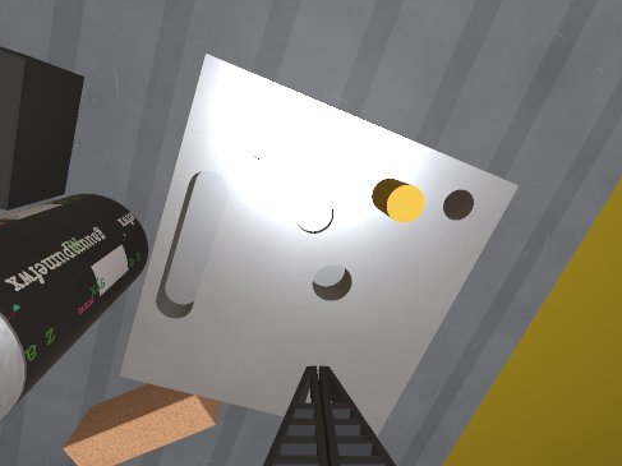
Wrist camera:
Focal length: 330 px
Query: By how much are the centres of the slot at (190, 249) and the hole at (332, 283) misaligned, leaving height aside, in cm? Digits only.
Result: 6.7
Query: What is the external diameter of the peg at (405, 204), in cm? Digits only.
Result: 1.5
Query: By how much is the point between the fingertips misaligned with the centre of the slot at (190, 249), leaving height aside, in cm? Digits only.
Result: 5.9
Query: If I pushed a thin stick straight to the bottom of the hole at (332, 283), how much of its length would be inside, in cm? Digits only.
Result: 1.6
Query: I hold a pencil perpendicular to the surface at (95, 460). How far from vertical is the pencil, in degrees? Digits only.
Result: 0
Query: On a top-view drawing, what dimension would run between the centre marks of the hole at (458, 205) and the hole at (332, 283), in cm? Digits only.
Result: 6.7
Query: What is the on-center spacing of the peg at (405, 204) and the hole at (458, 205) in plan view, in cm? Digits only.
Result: 3.3
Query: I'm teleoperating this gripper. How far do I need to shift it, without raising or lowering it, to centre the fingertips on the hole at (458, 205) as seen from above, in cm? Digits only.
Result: 8.4
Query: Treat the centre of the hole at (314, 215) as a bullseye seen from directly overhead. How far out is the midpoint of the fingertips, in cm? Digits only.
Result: 4.5
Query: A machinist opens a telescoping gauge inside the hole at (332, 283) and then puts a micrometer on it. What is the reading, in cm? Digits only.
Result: 1.9
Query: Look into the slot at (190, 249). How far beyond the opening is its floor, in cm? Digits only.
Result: 1.4
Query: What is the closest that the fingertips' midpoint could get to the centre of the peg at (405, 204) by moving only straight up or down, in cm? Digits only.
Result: 6.4
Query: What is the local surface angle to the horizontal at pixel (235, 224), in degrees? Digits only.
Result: 0
